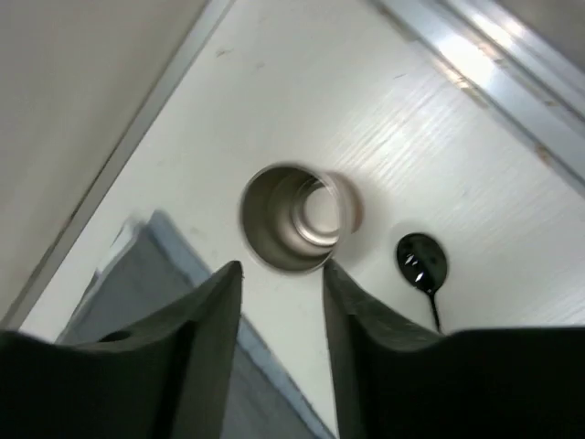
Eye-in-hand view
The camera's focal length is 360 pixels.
The camera is separated from the spot at x=145, y=57 by 36.0 cm.
The depth of the spot at x=321, y=168 is 31.7 cm.
The nearer to the camera, of the spot at x=483, y=125 and the spot at x=340, y=130, is the spot at x=483, y=125.
From the look of it, the spot at x=372, y=272 is 30.9 cm from the camera.
